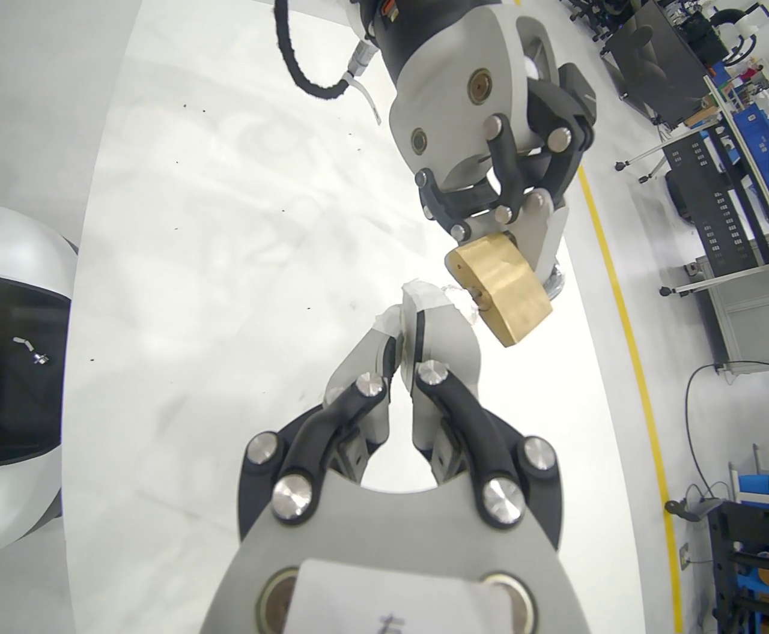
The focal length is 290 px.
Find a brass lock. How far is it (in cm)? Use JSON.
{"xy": [489, 267], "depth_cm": 13.0}
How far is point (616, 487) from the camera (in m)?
0.372
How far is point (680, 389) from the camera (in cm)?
182.7
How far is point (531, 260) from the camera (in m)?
0.133
